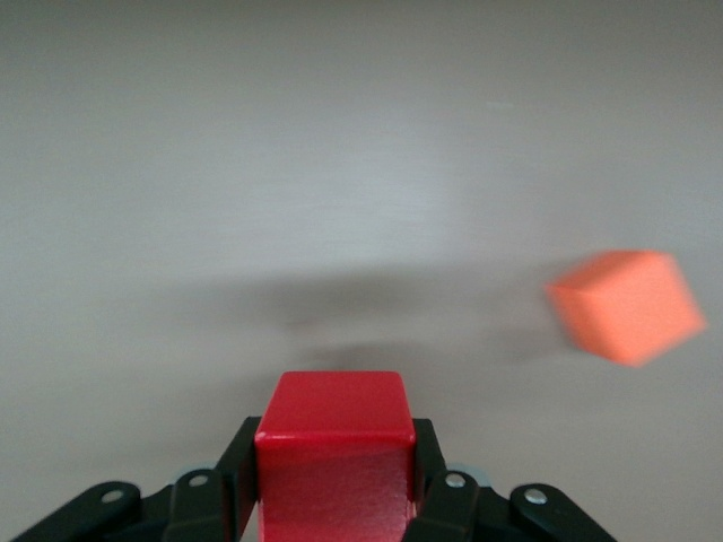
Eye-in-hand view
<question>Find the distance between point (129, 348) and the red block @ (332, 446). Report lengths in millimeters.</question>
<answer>198 mm</answer>
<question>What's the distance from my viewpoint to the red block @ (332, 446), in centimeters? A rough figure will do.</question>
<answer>13 cm</answer>
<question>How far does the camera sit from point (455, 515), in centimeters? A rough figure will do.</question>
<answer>10 cm</answer>
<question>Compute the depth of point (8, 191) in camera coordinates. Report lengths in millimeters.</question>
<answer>263 mm</answer>
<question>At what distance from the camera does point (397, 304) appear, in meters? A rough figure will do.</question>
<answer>0.28 m</answer>
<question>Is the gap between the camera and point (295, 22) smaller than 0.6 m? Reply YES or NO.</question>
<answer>YES</answer>
